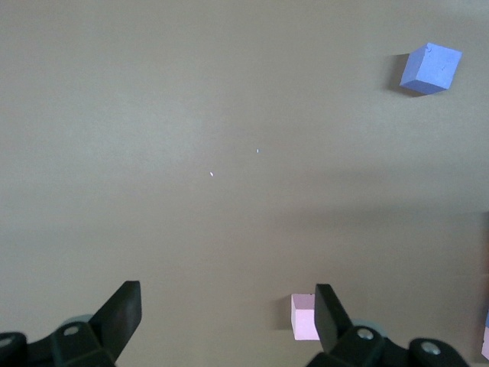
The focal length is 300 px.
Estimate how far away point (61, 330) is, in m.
0.103
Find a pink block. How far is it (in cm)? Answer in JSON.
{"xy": [301, 302], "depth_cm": 58.4}
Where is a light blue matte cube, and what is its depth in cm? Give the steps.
Location: (432, 65)
Edge pixels: (407, 61), (453, 76)
Size in the image = sqrt((453 - 407)^2 + (76 - 61)^2) = 48 px
Real size ≈ 8.1 cm
Depth = focal length * real size / size in the image = 300 * 8.1 / 48 = 50.6 cm
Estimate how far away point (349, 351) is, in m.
0.095
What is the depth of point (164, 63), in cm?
55.9
